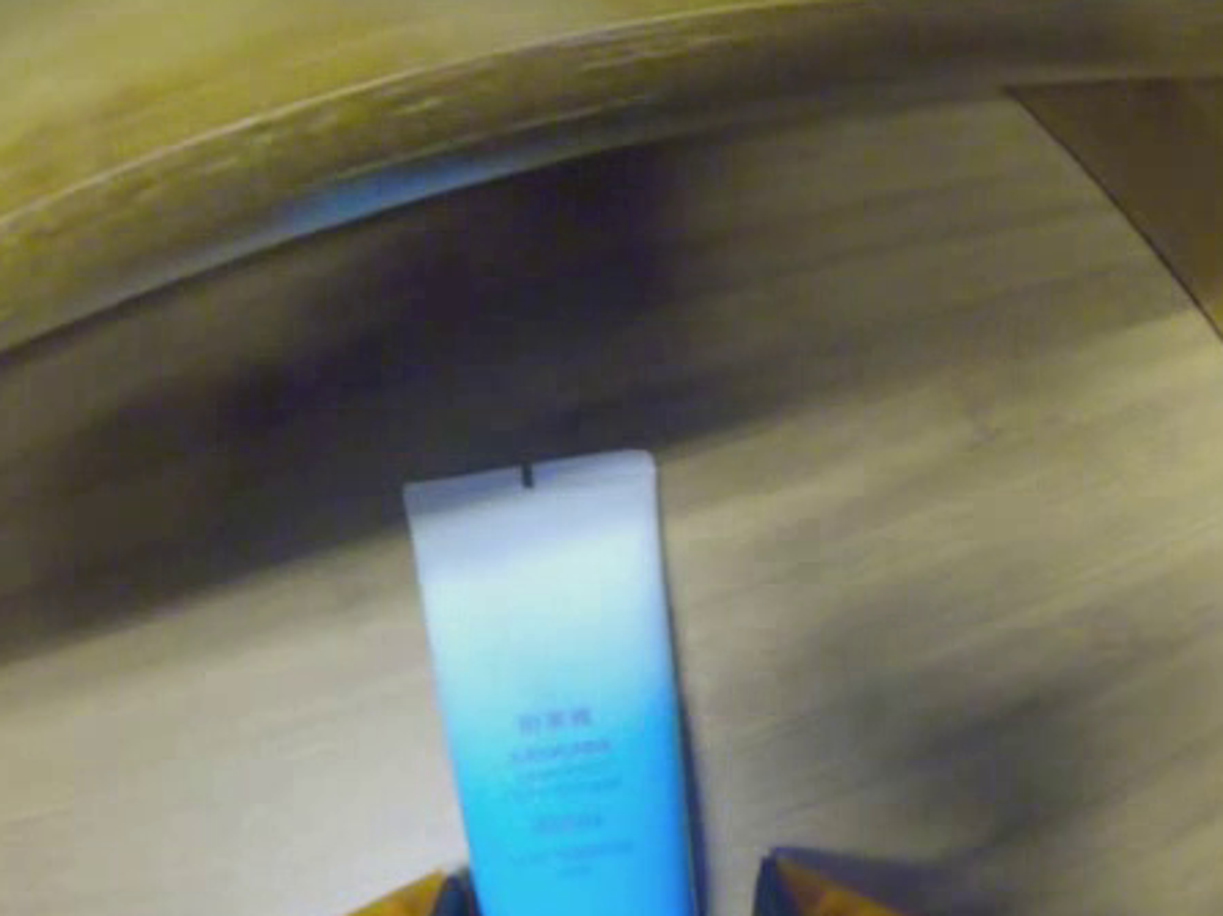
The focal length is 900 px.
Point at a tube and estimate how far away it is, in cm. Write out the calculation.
Position in the image: (568, 898)
Edge pixels: (455, 791), (684, 761)
Apparent span = sqrt((684 - 455)^2 + (791 - 761)^2) = 231 px
Actual span: about 3.9 cm
Distance from the camera = focal length * actual span / apparent span = 900 * 3.9 / 231 = 15.2 cm
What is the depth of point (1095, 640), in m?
0.17
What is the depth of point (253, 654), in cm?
17.2
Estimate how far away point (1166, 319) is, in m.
0.19
